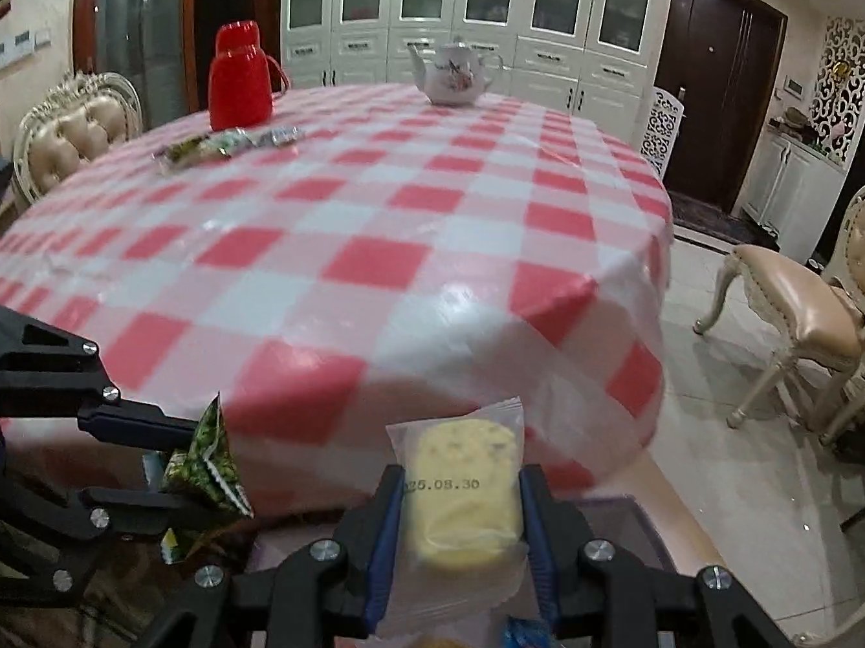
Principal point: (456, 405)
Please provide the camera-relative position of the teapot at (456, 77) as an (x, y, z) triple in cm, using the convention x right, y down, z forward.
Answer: (-1.4, -58.2, 62.2)
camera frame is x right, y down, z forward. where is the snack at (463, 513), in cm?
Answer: (0.0, 3.4, 9.5)
